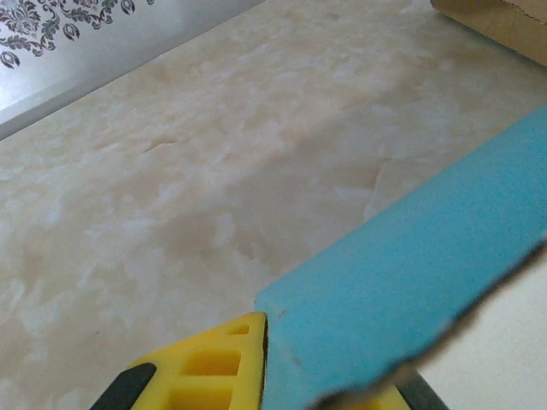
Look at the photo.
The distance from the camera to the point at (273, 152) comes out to 260 mm.
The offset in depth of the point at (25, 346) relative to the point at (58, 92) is -136 mm.
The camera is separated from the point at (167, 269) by 218 mm.
